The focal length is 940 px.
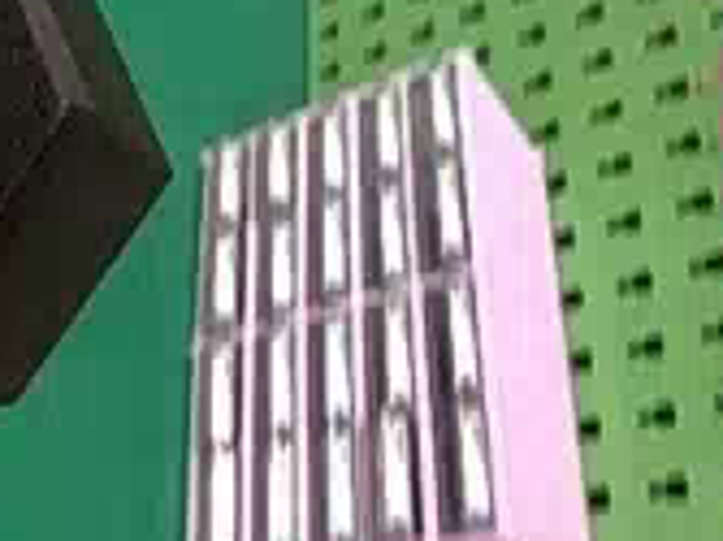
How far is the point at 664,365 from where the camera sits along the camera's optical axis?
0.63 meters

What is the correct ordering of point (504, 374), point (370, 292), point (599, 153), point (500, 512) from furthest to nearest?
point (599, 153), point (370, 292), point (504, 374), point (500, 512)

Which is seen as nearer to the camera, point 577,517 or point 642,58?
point 577,517

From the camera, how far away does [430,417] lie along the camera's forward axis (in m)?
0.53

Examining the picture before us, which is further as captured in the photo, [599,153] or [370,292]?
[599,153]

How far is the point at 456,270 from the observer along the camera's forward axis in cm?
55.9

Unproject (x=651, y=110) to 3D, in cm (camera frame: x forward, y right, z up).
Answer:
(71.7, 21.6, 11.9)

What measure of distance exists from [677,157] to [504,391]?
261 mm

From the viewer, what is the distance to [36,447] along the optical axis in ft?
1.66

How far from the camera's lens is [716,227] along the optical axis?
65.3 centimetres

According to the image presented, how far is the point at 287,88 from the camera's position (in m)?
0.88

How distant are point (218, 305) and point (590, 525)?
0.29m

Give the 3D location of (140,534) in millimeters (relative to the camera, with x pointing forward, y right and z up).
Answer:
(554, -134, -161)

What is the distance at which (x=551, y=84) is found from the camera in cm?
77.7

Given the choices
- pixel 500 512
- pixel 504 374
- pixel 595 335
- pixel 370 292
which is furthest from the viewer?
pixel 595 335

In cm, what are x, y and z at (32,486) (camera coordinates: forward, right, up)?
(49.3, -17.8, -11.7)

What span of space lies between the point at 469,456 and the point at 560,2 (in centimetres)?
45.6

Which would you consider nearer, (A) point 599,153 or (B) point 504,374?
(B) point 504,374

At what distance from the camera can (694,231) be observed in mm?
660

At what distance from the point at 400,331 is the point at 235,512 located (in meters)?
0.15

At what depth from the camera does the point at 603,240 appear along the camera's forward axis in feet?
2.27

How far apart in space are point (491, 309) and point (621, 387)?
145 mm

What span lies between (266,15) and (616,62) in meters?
0.33
